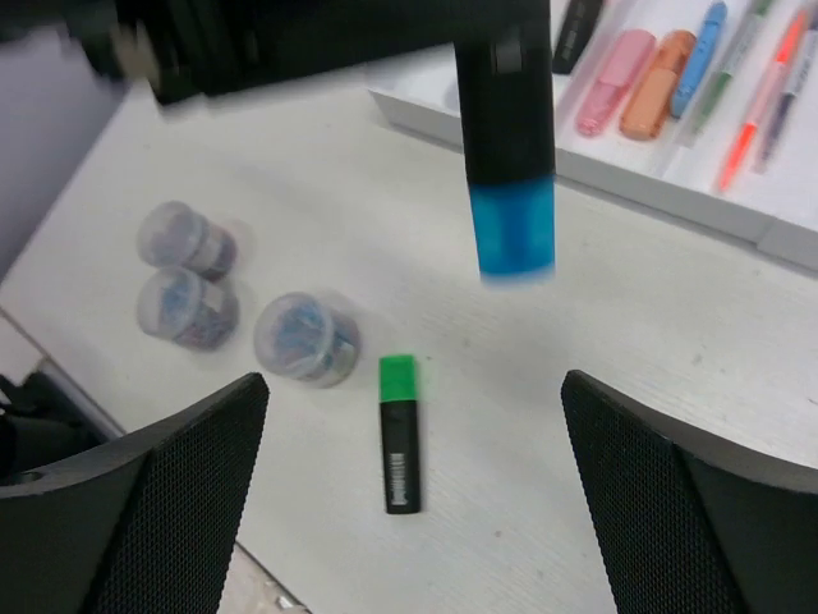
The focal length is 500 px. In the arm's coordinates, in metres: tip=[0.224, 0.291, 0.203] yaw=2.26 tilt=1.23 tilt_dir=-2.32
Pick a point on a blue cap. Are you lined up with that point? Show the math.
Blue cap: at (514, 230)
Spot straight below the gripper: (522, 435)
Offset right in the image ≈ 0.031 m
Offset up in the image ≈ 0.047 m
Image right, in the arm's axes = (cos(yaw), sin(yaw)) = (cos(2.26), sin(2.26)) = (-0.636, 0.772)
Image up, in the arm's axes = (-sin(yaw), cos(yaw)) = (-0.772, -0.636)
Move = offset right × image right + offset up × image up = 0.031 × (-0.636, 0.772) + 0.047 × (-0.772, -0.636) = (-0.056, -0.006) m
Goal = tip + move = (0.224, 0.291) + (-0.056, -0.006) = (0.168, 0.285) m
Length of the move = √((-0.056)² + (-0.006)²) = 0.056 m
Lined up (within 0.02 m)? 0.056 ≥ 0.02, so no
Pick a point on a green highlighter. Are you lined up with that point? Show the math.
Green highlighter: at (399, 436)
Spot straight below the gripper: (522, 435)
Offset right in the image ≈ -0.078 m
Offset up in the image ≈ 0.001 m
Image right, in the arm's axes = (cos(yaw), sin(yaw)) = (cos(2.26), sin(2.26)) = (-0.636, 0.772)
Image up, in the arm's axes = (-sin(yaw), cos(yaw)) = (-0.772, -0.636)
Move = offset right × image right + offset up × image up = -0.078 × (-0.636, 0.772) + 0.001 × (-0.772, -0.636) = (0.049, -0.061) m
Goal = tip + move = (0.224, 0.291) + (0.049, -0.061) = (0.273, 0.230) m
Length of the move = √(0.049² + (-0.061)²) = 0.078 m
Lined up (within 0.02 m)? 0.078 ≥ 0.02, so no
